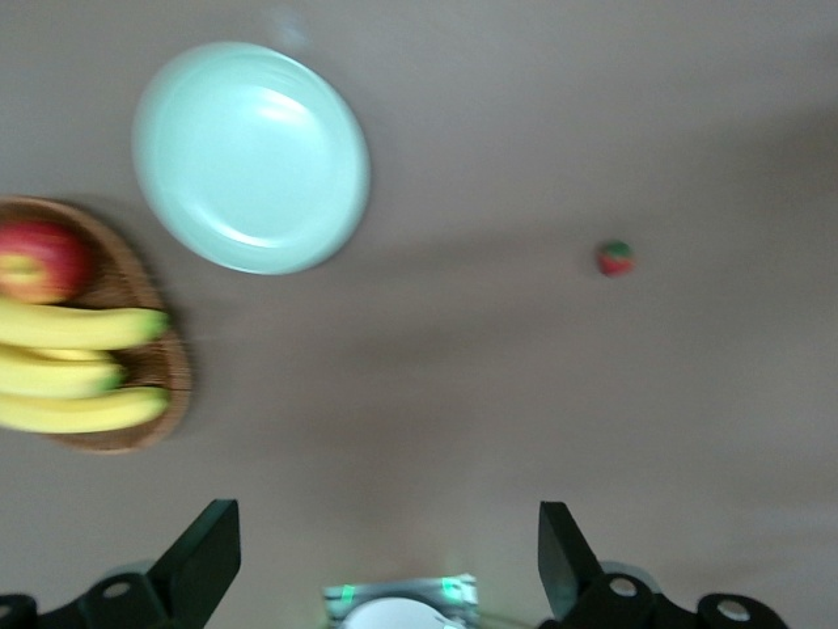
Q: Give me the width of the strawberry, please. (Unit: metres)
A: 0.037 m.
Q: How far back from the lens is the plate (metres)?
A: 0.475 m.
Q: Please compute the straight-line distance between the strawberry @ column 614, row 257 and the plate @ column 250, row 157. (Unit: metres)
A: 0.365 m.
